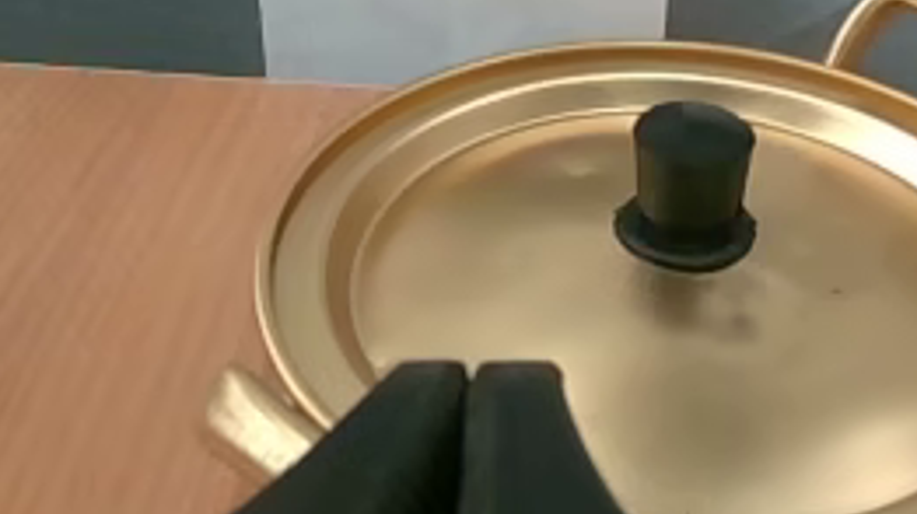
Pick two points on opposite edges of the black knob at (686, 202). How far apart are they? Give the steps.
True size: about 3.3 cm
Endpoints: (686, 103), (686, 270)
Apparent size = 270 - 103 = 167 px
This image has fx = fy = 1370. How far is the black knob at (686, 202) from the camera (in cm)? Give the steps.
Distance from the camera = focal length * true size / apparent size = 1370 * 3.3 / 167 = 27.1 cm
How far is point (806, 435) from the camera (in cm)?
23.1
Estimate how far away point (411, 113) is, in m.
0.31
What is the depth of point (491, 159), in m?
0.31
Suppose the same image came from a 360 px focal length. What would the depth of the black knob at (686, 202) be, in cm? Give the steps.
Distance from the camera = focal length * true size / apparent size = 360 * 3.3 / 167 = 7.1 cm
